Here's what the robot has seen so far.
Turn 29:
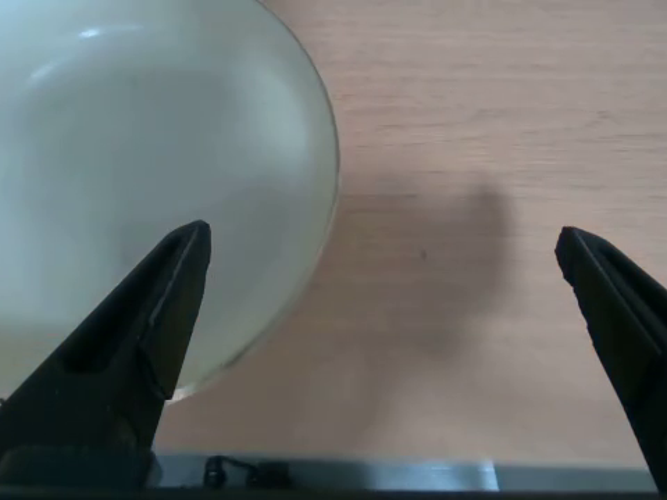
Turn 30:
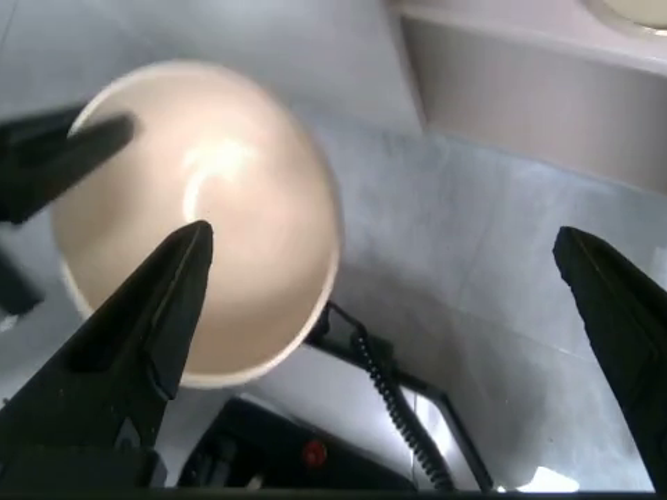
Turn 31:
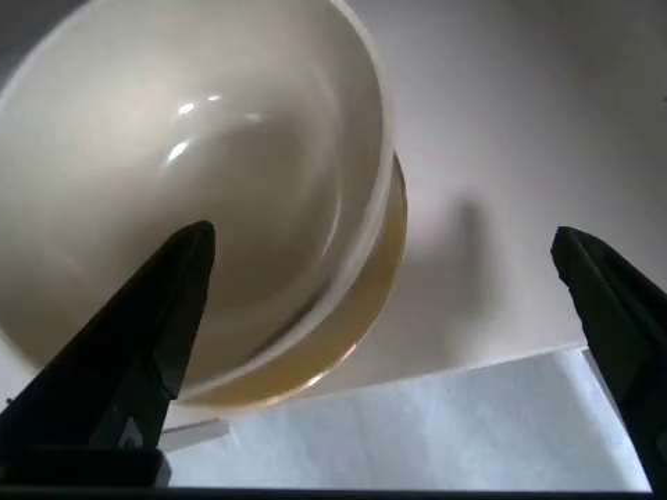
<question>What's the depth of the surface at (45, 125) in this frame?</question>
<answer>From the viewpoint of this photo, the surface at (45, 125) is 0.190 m away.</answer>
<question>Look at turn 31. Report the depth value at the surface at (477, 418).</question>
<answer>From the look of it, the surface at (477, 418) is 0.493 m from the camera.</answer>
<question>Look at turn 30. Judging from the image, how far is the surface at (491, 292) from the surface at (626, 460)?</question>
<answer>Straight-line distance, the surface at (491, 292) to the surface at (626, 460): 0.298 m.</answer>
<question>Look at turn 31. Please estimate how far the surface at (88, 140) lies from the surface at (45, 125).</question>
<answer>distance from the surface at (88, 140) to the surface at (45, 125) is roughly 0.016 m</answer>
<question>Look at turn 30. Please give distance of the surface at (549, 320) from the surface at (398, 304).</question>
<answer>A straight line from the surface at (549, 320) to the surface at (398, 304) would be 0.230 m long.</answer>
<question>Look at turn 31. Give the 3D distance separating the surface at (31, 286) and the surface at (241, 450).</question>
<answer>From the surface at (31, 286) to the surface at (241, 450) it is 0.452 m.</answer>
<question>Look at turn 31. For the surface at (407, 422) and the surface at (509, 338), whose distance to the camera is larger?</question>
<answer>Of the surface at (407, 422) and the surface at (509, 338), the one farther from the camera is the surface at (407, 422).</answer>
